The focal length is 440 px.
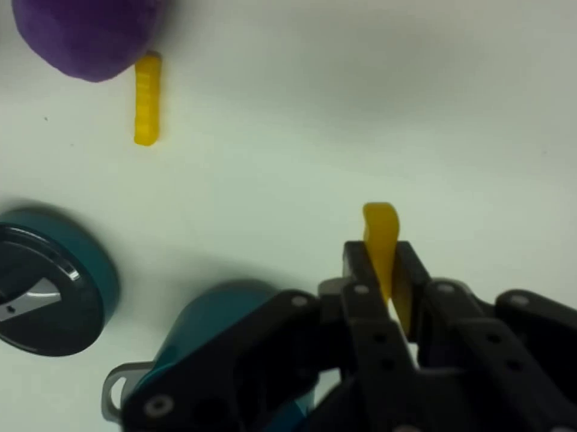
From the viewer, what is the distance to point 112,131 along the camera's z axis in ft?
0.90

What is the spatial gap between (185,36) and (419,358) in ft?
0.67

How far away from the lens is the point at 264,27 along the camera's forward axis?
0.23 metres

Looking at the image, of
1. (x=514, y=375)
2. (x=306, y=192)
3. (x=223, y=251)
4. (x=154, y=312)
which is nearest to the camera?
(x=514, y=375)

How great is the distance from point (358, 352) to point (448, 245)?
0.20 meters

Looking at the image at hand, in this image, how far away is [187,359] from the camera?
0.10 meters

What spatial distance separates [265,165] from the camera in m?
0.27

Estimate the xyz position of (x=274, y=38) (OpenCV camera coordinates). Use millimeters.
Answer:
(-7, -95, 236)

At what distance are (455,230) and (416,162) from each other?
0.172 ft

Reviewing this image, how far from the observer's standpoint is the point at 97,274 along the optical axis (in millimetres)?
300

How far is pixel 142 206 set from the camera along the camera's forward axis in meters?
0.30

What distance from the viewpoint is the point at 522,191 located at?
0.838 ft

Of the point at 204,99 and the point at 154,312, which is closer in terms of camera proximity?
the point at 204,99

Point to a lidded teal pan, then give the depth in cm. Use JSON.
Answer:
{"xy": [35, 282], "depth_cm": 29.7}

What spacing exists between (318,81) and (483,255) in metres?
0.15

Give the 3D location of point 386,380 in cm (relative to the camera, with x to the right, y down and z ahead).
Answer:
(1.9, 3.1, 8.4)

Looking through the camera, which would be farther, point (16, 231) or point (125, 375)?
point (125, 375)

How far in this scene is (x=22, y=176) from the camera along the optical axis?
29.9 centimetres

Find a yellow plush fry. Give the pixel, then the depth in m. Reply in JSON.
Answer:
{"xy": [381, 225], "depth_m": 0.158}
